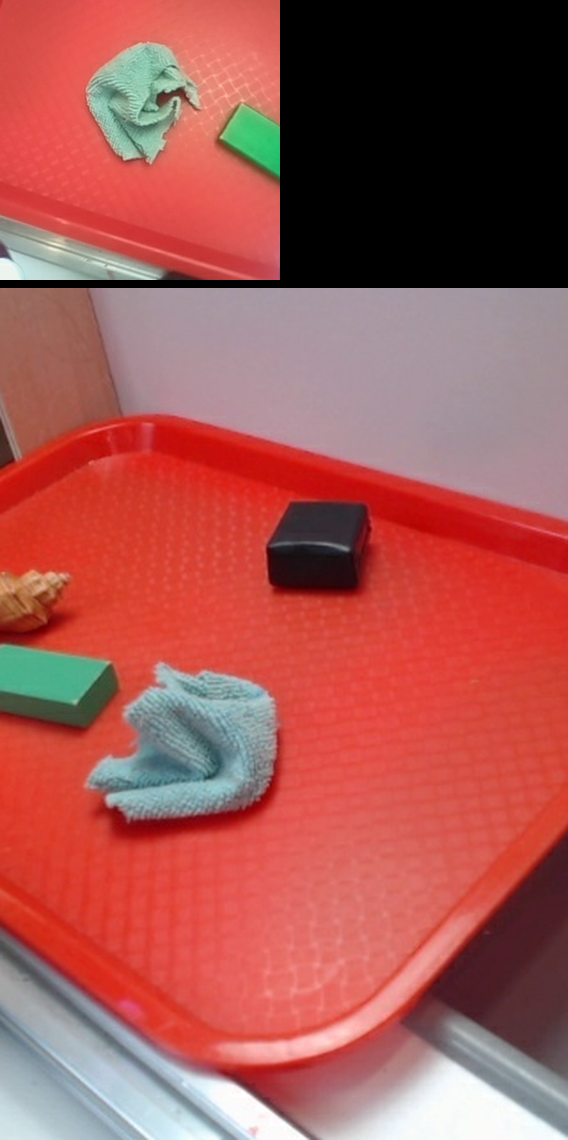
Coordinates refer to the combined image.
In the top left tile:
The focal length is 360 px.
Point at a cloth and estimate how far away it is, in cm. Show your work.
Location: (142, 100)
Edges: (102, 131), (184, 74)
Size in the image = sqrt((184 - 102)^2 + (131 - 74)^2) = 100 px
Actual size ≈ 6.6 cm
Depth = focal length * actual size / size in the image = 360 * 6.6 / 100 = 23.8 cm
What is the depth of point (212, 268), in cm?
22.6
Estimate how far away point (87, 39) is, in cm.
25.9
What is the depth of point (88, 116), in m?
0.25
